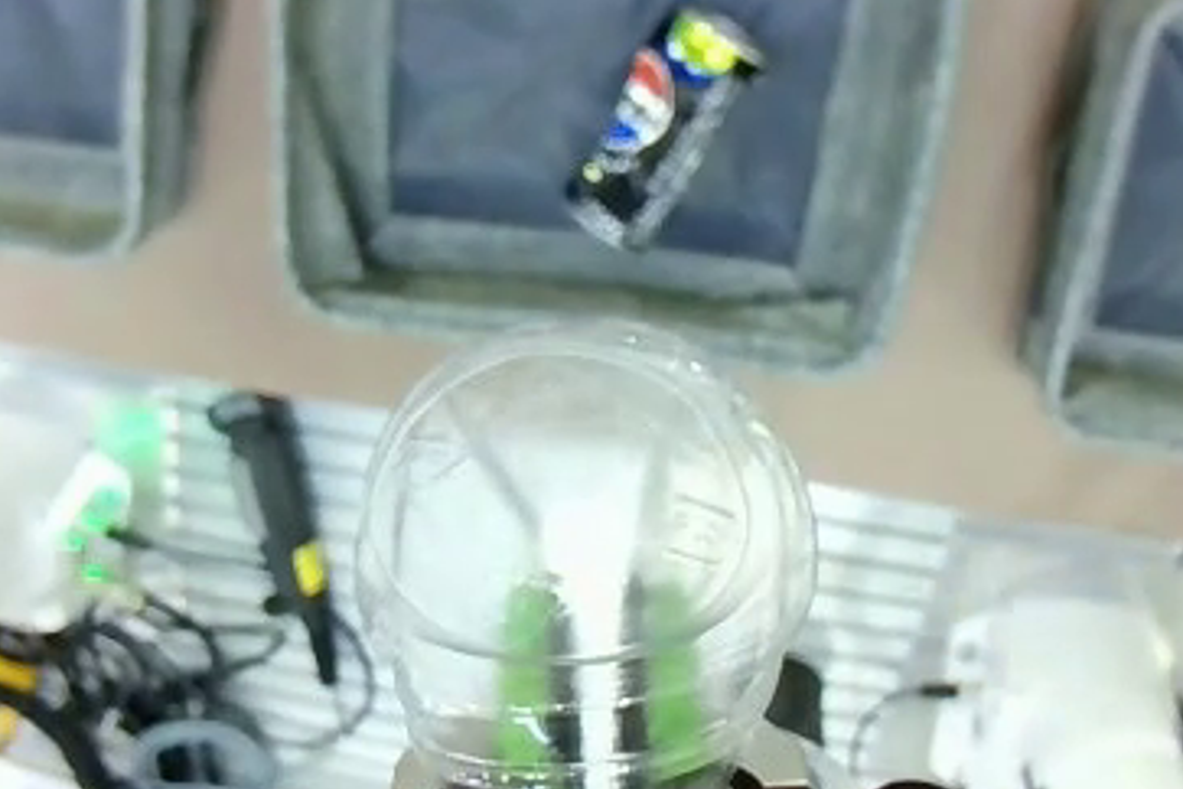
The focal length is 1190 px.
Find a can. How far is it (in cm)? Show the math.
Pixel: (699, 60)
Edges: (591, 233), (725, 17)
Size in pixels = sqrt((725 - 591)^2 + (233 - 17)^2) = 254 px
Actual size: about 11.8 cm
Distance from the camera = focal length * actual size / size in pixels = 1190 * 11.8 / 254 = 55.3 cm
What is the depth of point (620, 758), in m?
0.098
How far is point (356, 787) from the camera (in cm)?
101.4
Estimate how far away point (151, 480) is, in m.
0.876
